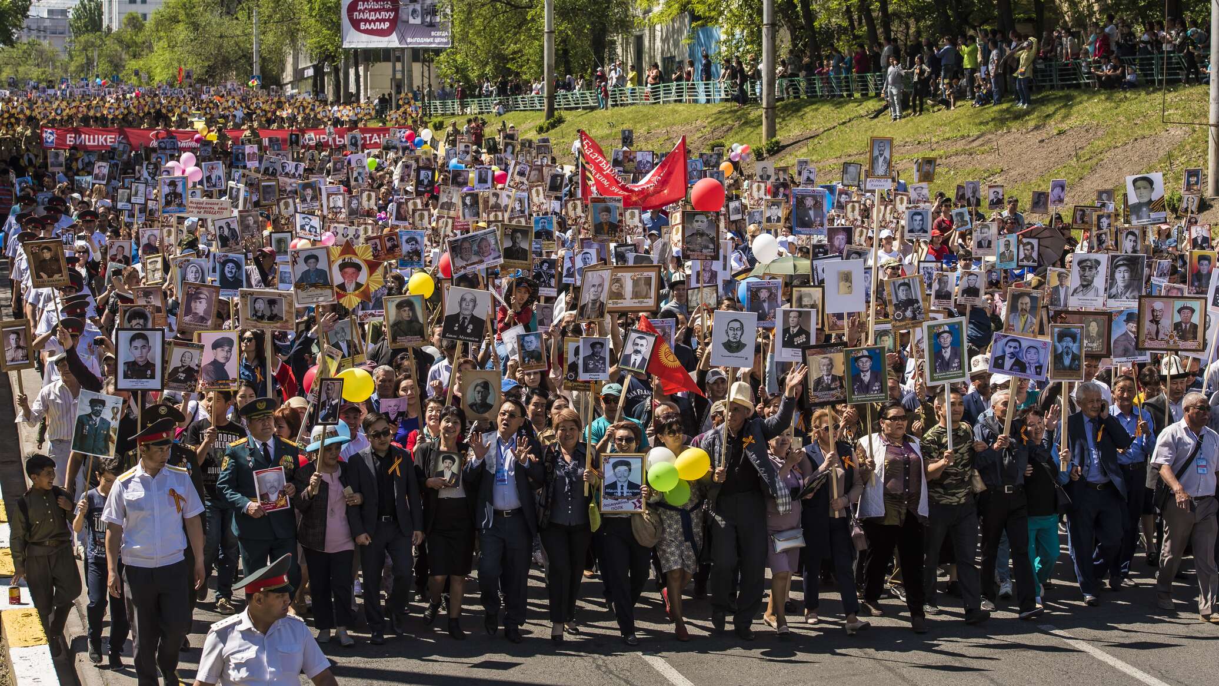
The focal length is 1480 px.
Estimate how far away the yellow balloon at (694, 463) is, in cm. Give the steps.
Edges: (674, 463), (710, 463)
Real size ≈ 21.7 cm
Size in pixels = 710 − 674 = 36 px
Depth = focal length × real size / size in pixels = 1480 × 21.7 / 36 = 892.1 cm
